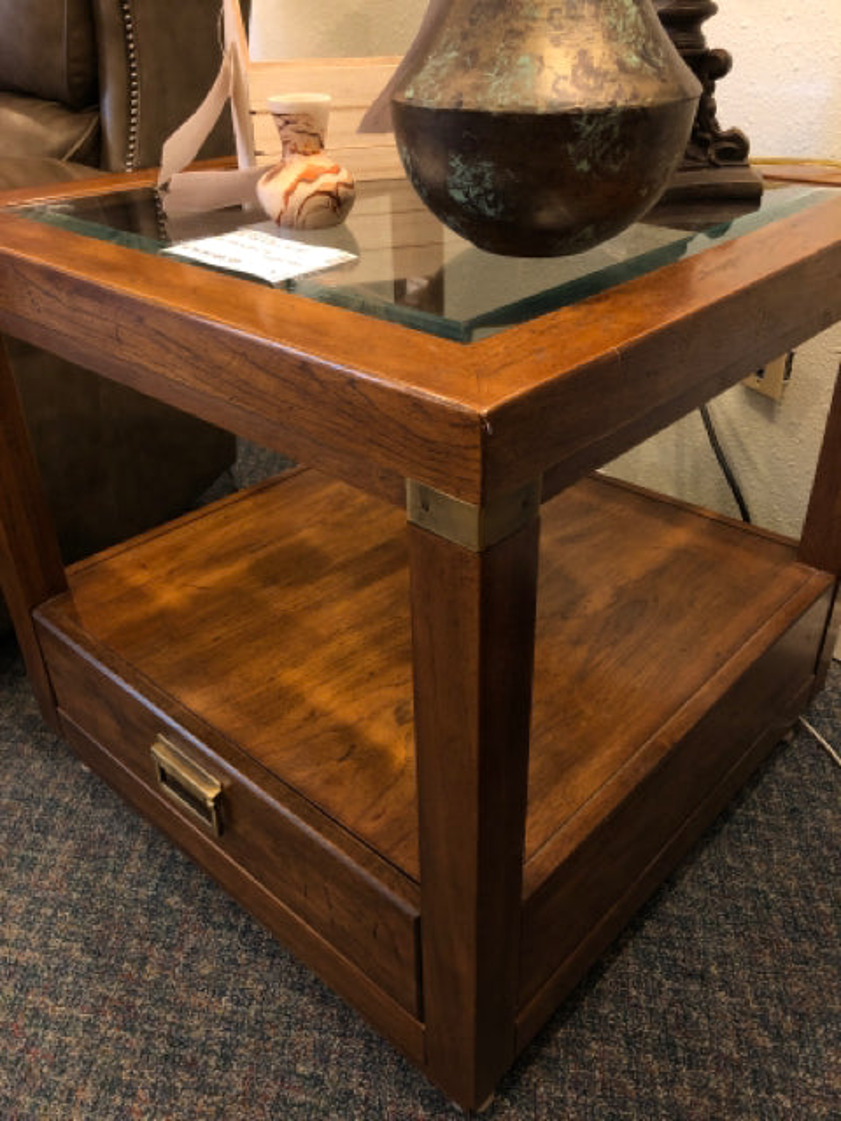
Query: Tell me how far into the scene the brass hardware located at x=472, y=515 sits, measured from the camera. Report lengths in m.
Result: 0.856m
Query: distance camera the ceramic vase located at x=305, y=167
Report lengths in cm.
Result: 117.1cm
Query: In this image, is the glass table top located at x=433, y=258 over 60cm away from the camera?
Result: yep
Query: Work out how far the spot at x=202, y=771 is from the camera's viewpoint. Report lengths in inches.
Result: 47.4in
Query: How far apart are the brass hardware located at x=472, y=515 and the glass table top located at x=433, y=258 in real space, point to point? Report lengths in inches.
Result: 11.5in
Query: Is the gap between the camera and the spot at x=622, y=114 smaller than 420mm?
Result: nope
